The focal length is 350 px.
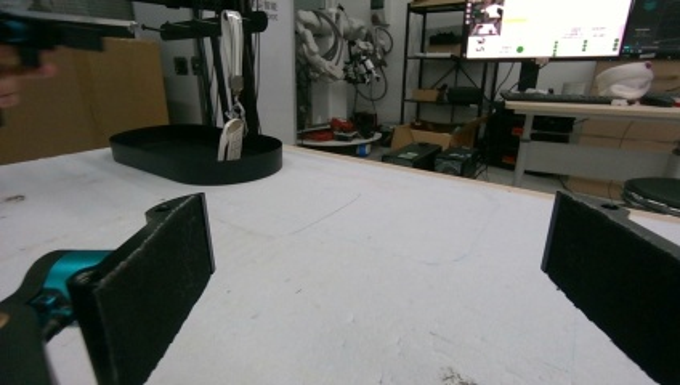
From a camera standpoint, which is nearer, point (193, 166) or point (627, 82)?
point (193, 166)

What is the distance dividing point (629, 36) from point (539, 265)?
1.64 m

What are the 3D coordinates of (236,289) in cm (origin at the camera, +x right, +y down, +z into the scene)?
(-6.6, 6.3, 22.4)

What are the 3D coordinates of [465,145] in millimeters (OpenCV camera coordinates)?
(970, -359, 2676)

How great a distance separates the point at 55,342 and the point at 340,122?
9.891ft

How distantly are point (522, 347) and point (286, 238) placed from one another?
0.18 metres

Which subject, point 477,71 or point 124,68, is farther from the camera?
point 477,71

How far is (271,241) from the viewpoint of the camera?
0.933ft

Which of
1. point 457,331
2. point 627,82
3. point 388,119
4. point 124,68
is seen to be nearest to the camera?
point 457,331

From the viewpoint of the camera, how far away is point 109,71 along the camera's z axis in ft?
4.76

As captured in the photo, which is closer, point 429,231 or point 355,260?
point 355,260

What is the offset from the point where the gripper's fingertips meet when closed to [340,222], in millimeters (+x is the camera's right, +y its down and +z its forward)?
(-8, 21, 207)

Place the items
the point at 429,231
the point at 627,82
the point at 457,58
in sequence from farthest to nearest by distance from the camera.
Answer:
the point at 457,58, the point at 627,82, the point at 429,231

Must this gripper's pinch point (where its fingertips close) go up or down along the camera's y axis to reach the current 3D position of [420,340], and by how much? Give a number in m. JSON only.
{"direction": "down", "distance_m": 0.072}

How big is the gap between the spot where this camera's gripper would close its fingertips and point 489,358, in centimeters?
11.7

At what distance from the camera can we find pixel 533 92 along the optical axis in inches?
60.36

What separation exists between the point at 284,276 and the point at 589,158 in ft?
5.93

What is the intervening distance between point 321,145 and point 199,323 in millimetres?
2854

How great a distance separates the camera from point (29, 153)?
128.8cm

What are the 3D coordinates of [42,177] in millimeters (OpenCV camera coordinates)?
(-380, -19, 442)

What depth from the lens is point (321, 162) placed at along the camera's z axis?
0.50 meters

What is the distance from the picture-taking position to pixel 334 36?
2932mm

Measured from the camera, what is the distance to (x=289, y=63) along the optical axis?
2464mm

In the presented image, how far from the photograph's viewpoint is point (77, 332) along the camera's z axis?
188 mm

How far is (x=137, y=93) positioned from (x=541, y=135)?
7.764ft

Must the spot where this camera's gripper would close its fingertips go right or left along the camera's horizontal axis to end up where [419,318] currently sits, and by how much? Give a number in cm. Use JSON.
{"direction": "right", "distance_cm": 3.7}

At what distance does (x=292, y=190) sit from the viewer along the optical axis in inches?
15.66
